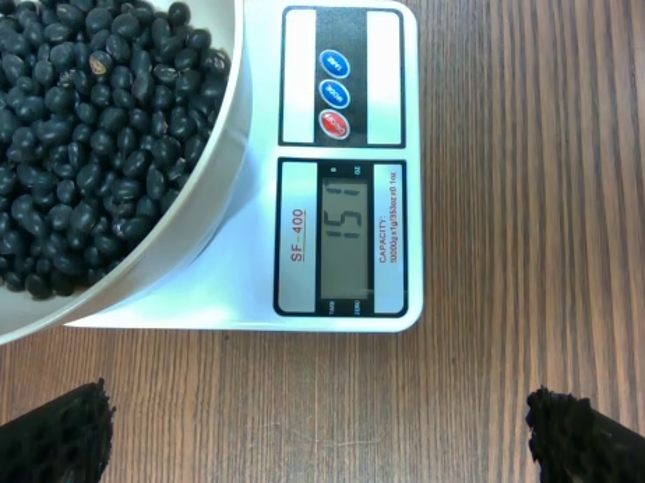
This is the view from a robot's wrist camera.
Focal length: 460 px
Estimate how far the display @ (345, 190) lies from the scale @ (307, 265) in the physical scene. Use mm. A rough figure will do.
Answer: 36 mm.
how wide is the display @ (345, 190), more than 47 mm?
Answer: No.
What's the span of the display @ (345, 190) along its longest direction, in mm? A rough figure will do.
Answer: 51 mm.
